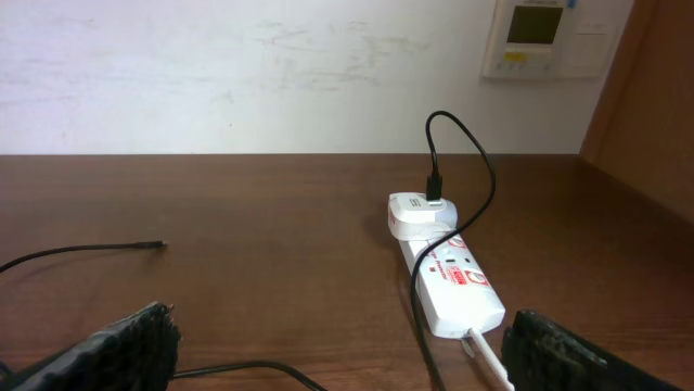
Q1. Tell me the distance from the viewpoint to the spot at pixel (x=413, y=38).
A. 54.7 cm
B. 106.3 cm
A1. A

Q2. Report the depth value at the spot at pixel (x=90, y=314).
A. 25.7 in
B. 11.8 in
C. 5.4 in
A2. B

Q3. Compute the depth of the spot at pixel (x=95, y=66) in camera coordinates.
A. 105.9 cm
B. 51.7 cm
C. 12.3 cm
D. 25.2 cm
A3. B

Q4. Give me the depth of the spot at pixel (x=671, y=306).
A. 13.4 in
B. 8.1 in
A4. A

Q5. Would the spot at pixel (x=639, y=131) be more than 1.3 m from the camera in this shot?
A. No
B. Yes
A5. A

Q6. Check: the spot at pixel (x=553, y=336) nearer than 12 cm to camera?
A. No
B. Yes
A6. B

